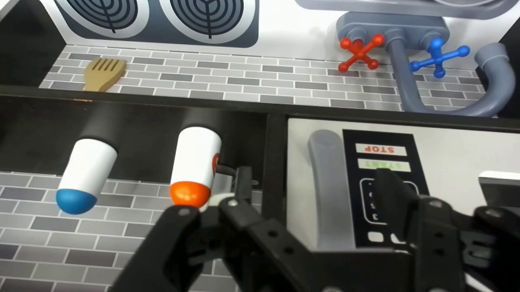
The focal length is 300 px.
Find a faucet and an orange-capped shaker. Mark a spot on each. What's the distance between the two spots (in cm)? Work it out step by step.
Faucet: pixel (406, 77), depth ≈ 31.3 cm
Orange-capped shaker: pixel (195, 166), depth ≈ 20.6 cm
Difference across the image ≈ 21.7 cm
Depth difference = 31.3 - 20.6 = 10.7 cm
Total distance = sqrt(difference across the image^2 + depth difference^2) = sqrt(21.7^2 + 10.7^2) = 24.2 cm
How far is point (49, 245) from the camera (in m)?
0.27
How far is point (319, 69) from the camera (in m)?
0.41
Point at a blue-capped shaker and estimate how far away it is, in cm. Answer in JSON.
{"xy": [85, 176], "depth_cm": 22.5}
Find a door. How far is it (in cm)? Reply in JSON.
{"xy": [300, 183], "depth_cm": 18.0}
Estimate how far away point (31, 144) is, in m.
0.26
